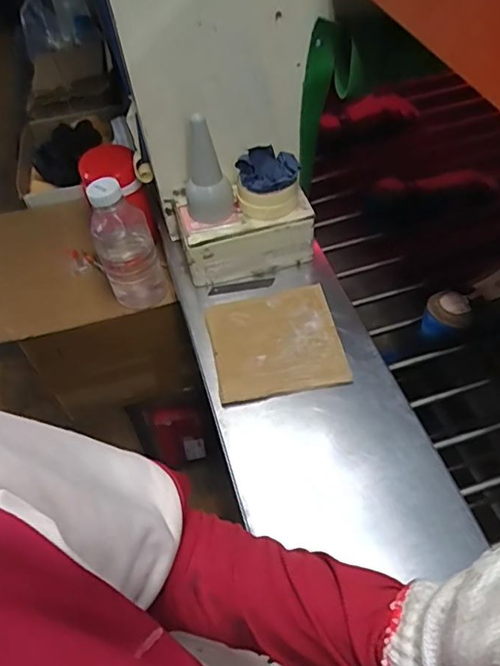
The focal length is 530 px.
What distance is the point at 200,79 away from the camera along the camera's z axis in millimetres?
718

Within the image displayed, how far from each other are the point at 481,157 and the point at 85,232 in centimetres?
81.1

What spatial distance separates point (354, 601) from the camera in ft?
0.981

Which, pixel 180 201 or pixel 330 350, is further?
pixel 180 201

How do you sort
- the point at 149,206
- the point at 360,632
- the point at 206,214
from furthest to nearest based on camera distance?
1. the point at 149,206
2. the point at 206,214
3. the point at 360,632

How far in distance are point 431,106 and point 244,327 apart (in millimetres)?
752

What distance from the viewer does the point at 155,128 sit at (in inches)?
29.69

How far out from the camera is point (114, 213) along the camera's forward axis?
2.579 feet

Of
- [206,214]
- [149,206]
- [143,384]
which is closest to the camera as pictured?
[206,214]

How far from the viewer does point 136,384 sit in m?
1.101

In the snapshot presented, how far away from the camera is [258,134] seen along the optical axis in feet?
2.633

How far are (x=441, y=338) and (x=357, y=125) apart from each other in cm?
55.1

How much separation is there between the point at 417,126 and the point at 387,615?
1.074 metres

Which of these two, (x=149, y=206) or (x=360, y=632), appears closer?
(x=360, y=632)

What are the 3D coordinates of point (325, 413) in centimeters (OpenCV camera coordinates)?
(9.5, 10.2, 67.4)

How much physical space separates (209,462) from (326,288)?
805mm

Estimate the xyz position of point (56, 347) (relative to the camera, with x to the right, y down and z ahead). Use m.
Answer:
(-0.344, 0.025, 0.945)

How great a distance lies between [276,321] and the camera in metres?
0.761

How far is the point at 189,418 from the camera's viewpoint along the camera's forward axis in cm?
129.4

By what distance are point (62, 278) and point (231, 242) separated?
0.381 m

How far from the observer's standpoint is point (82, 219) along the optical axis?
1.034m

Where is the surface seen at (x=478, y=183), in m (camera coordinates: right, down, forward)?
(0.390, -0.256, 0.911)

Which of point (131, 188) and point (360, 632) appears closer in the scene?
point (360, 632)
